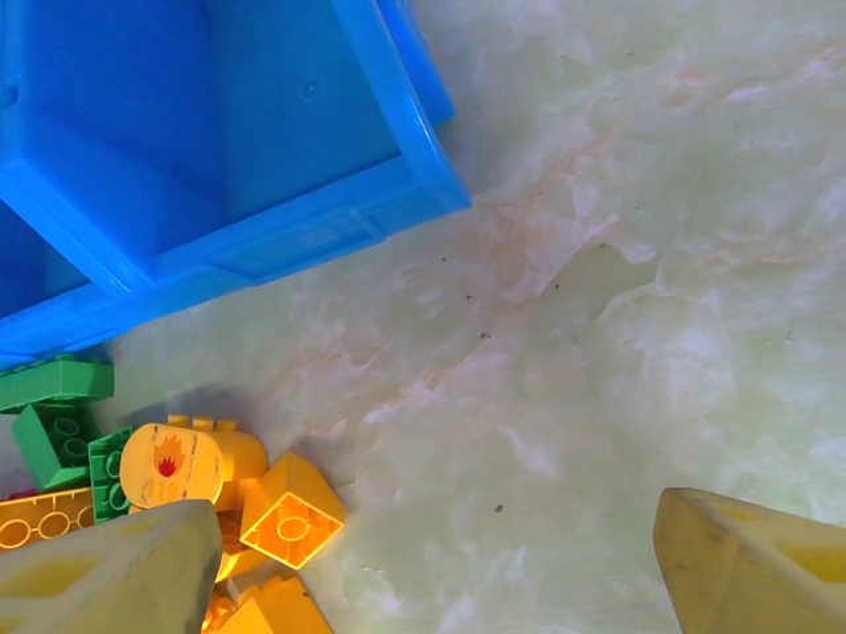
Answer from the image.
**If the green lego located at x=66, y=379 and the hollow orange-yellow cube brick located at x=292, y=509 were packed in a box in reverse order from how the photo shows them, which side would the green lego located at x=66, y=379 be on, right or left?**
right

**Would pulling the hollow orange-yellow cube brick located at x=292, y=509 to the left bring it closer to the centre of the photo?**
no

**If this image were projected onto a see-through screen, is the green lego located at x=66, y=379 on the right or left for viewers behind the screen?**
right

